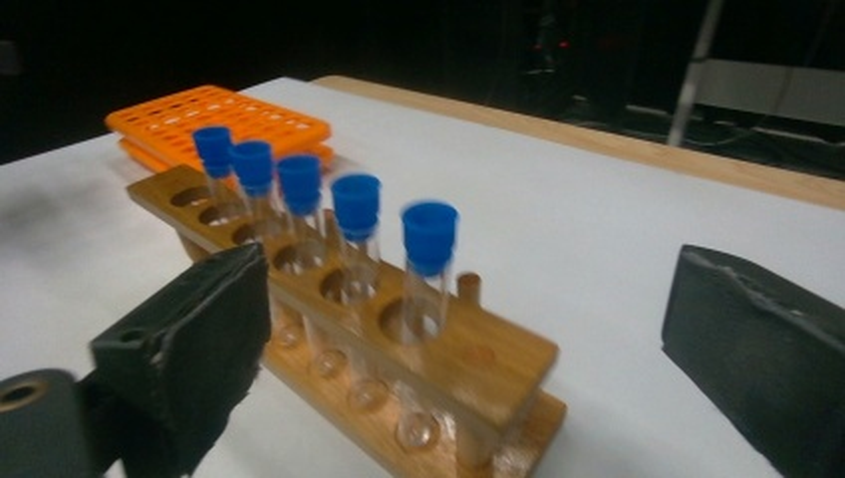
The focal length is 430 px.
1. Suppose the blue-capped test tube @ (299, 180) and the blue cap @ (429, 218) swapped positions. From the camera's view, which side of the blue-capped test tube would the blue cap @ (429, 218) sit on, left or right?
left
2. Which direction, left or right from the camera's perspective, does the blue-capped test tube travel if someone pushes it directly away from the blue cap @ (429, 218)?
left
